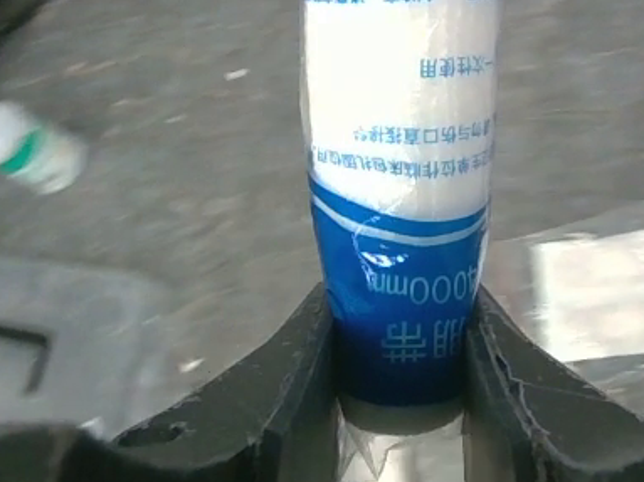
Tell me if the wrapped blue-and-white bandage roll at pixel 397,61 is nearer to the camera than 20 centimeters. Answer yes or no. Yes.
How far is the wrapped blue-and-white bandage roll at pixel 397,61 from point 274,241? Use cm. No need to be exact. 37 centimeters.
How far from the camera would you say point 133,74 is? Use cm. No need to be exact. 57 centimeters.
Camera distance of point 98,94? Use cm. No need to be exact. 58 centimeters.
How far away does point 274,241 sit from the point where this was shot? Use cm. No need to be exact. 47 centimeters.
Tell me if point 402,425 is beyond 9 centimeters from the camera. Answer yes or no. Yes.
